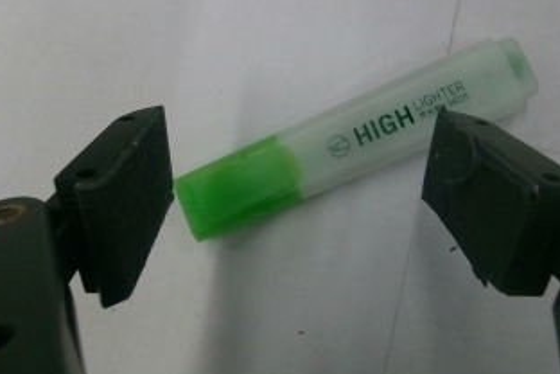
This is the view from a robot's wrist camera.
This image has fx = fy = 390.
<question>Measure the straight-line distance from the highlighter at [374, 130] to the green cap at [243, 187]. I need it in m.</question>
<answer>approximately 0.046 meters</answer>
<question>How much jaw opening does the green cap at [243, 187] require in m?</question>
<answer>approximately 0.023 meters</answer>
<question>From the image, estimate how long the green cap at [243, 187] really is. I need it in m.</question>
<answer>approximately 0.040 meters</answer>
<question>What is the longest measurement of the highlighter in m?</question>
<answer>approximately 0.118 meters</answer>
<question>How broad is the highlighter in m?</question>
<answer>approximately 0.023 meters</answer>
